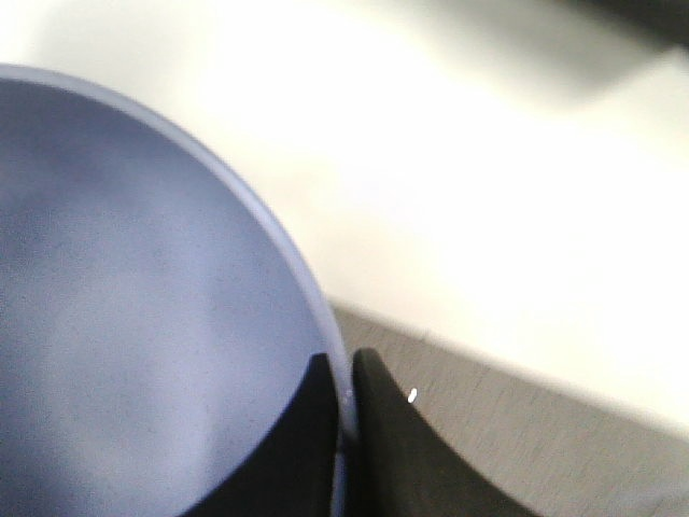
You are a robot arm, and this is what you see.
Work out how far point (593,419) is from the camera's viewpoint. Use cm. 48.2 centimetres.
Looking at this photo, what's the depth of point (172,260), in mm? 152 millimetres.
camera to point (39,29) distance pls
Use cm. 30.1 centimetres.
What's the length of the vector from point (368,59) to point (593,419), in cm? 38.7 centimetres.
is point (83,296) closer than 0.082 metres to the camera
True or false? False.
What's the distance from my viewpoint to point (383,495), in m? 0.065 metres.
